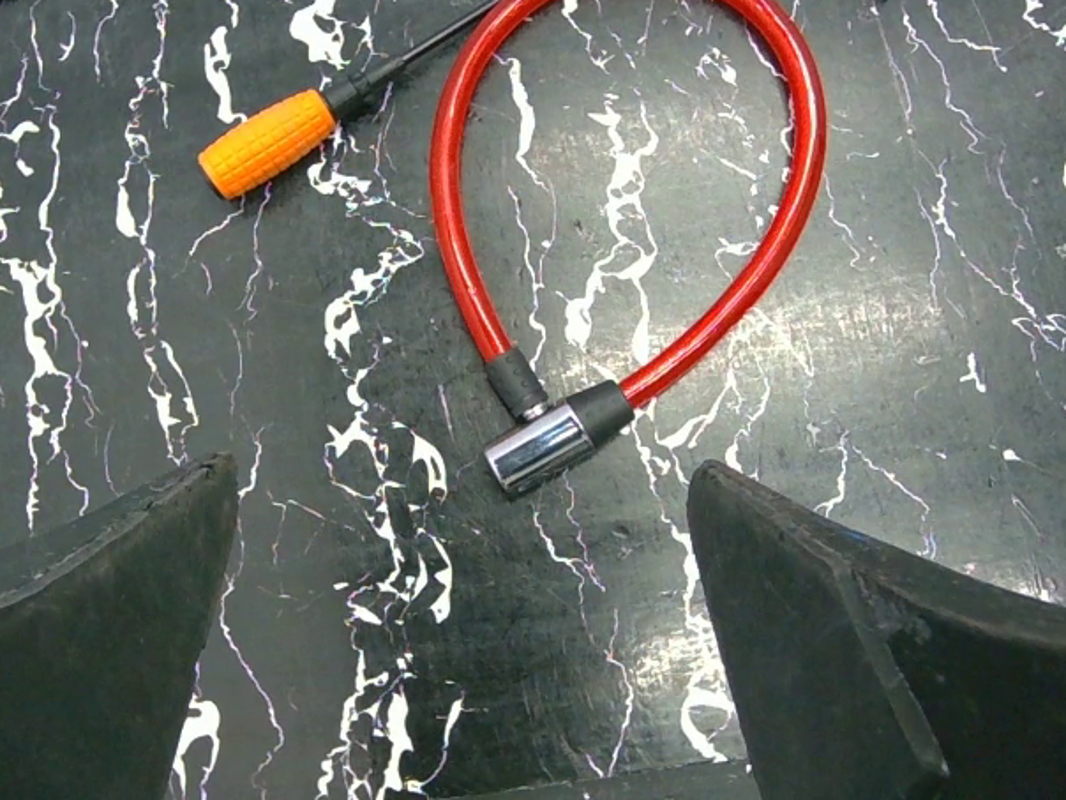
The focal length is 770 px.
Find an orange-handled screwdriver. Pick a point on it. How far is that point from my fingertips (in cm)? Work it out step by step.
Where the fingertips would meet: at (459, 474), depth ≈ 14.9 cm
Orange-handled screwdriver: at (274, 138), depth ≈ 34.0 cm
Forward = object depth - fingertip depth = 34.0 - 14.9 = 19.1 cm
Right of the fingertips ≈ -8.6 cm
Down from the fingertips ≈ -12.7 cm
Straight-line distance = √(forward² + right² + down²) = √(19.1² + (-8.6)² + (-12.7)²) = 24.5 cm
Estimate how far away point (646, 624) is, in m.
0.307
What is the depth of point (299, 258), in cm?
35.3
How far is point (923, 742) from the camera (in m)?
0.073
